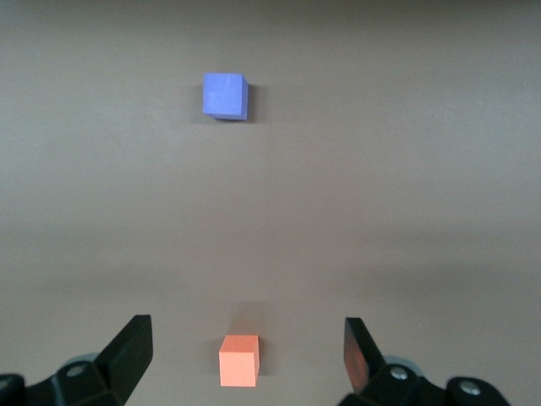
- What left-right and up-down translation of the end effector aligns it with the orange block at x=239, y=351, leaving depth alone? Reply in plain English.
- It needs 42 millimetres to the left and 234 millimetres down.
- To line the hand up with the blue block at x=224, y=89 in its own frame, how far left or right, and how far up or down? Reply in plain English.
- Aligning the claw with the blue block at x=224, y=89 in gripper coordinates takes 58 millimetres to the left and 193 millimetres up.
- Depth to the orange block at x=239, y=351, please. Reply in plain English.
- 554 millimetres or so.
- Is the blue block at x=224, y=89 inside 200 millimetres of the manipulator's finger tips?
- no
